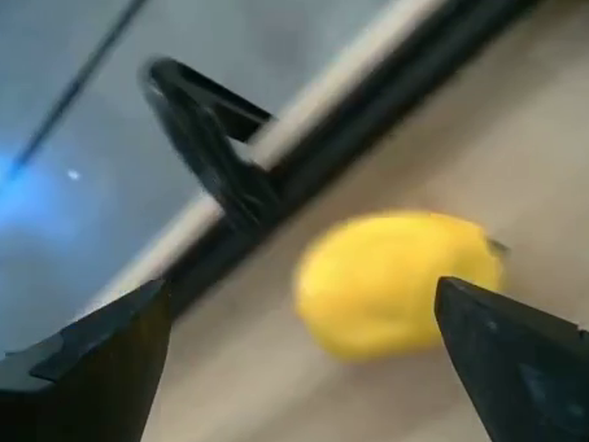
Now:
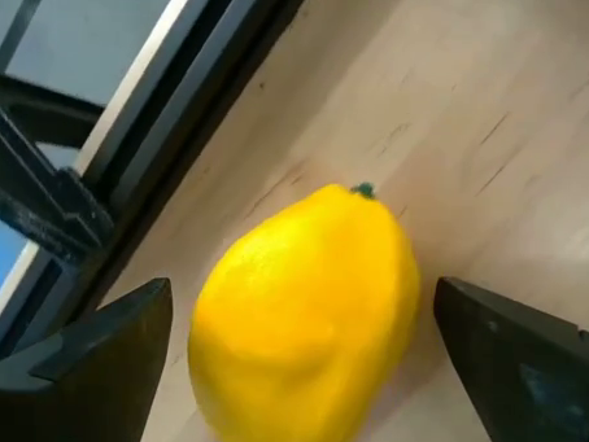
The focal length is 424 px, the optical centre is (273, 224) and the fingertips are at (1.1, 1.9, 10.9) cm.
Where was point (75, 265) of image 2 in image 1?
[247, 233]
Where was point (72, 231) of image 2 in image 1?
[250, 208]
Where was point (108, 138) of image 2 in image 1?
[286, 146]
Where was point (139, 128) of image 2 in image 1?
[310, 145]
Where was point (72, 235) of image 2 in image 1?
[250, 211]
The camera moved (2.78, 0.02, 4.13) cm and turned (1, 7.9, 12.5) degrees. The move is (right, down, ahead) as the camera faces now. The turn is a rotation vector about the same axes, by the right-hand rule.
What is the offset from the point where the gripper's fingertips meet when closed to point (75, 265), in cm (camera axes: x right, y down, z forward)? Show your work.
In image 1: (247, 233)
Lens distortion: small
With the camera's turn undone = (247, 233) rotated by (-1, -7.9, -12.5) degrees = (191, 253)
Shift in x = 191 - 75 = 116 px
Pixels from centre = 191 - 273 = -82 px
Depth = (focal length × move right - pixels from centre × move ahead) / shift = (424 × 2.78 - (-82) × 4.13) / 116 = (1178.72 - (-338.66)) / 116 = 1517.38 / 116 = 13.1 cm
Right of the camera = (x - centre x) × depth / focal length = (75 - 273) × 13.1 / 424 = -6.1 cm
Down from the camera = (y - centre y) × depth / focal length = (265 - 224) × 13.1 / 424 = 1.3 cm
Offset = (right, down, depth) - fingertips = (-6.1, 1.3, 13.1) - (1.1, 1.9, 10.9) = (-7.2, -0.6, 2.2) cm
Is that point where the fingertips would close? no
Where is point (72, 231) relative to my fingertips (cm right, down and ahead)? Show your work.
In image 1: (250, 208)
Lens distortion: small
With the camera's turn undone = (250, 208) rotated by (-1, -7.9, -12.5) degrees = (189, 227)
Shift in x = 189 - 72 = 117 px
Pixels from centre = 189 - 273 = -84 px
Depth = (focal length × move right - pixels from centre × move ahead) / shift = (424 × 2.78 - (-84) × 4.13) / 117 = (1178.72 - (-346.92)) / 117 = 1525.64 / 117 = 13.0 cm
Right of the camera = (x - centre x) × depth / focal length = (72 - 273) × 13.0 / 424 = -6.2 cm
Down from the camera = (y - centre y) × depth / focal length = (231 - 224) × 13.0 / 424 = 0.2 cm
Offset = (right, down, depth) - fingertips = (-6.2, 0.2, 13.0) - (1.1, 1.9, 10.9) = (-7.3, -1.7, 2.1) cm
Is that point where the fingertips would close? no
